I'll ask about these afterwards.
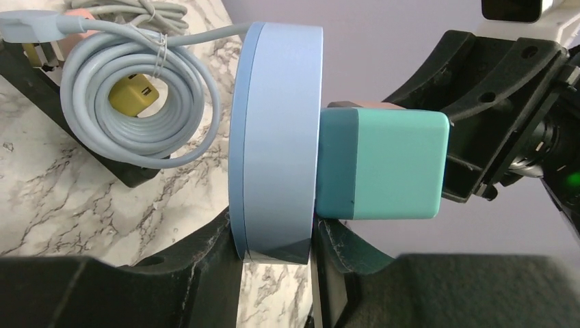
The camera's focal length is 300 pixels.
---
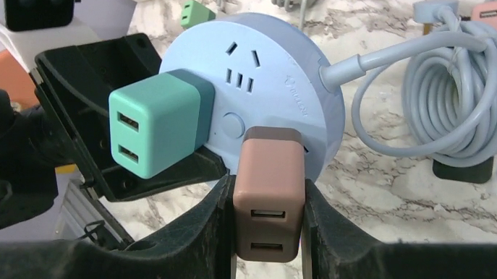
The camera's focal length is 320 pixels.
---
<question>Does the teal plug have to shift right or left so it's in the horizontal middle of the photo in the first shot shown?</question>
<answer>left</answer>
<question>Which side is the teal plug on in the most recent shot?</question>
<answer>left</answer>
